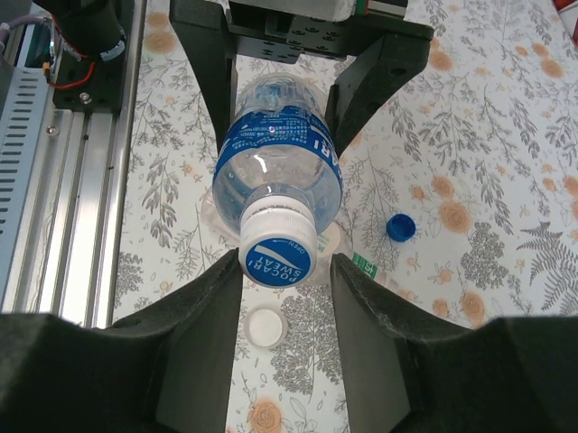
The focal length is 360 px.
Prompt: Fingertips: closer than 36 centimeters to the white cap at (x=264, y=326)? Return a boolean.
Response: True

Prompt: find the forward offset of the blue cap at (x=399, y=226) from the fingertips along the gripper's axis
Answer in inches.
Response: 6.8 inches

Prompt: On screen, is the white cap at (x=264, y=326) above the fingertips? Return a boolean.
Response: False

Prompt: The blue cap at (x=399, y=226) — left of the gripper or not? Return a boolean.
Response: False

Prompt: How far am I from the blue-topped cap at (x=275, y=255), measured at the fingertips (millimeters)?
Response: 22 millimeters

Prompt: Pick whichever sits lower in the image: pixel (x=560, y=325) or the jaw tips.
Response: Pixel (x=560, y=325)

